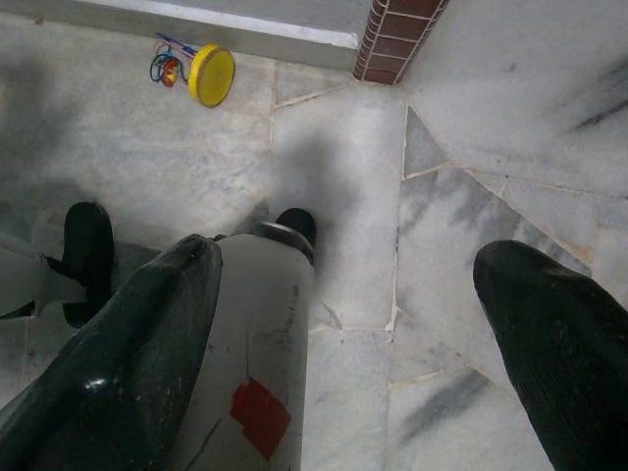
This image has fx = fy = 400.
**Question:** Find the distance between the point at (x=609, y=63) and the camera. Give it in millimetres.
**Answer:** 607 mm

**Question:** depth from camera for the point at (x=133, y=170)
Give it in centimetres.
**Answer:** 62.4 cm

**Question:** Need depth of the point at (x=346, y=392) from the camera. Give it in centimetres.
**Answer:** 64.2 cm

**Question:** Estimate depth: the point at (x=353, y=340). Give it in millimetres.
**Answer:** 637 mm

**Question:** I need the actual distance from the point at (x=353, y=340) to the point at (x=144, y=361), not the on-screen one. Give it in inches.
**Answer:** 23.8 in

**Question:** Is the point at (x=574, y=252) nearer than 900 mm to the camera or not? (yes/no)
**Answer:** Yes

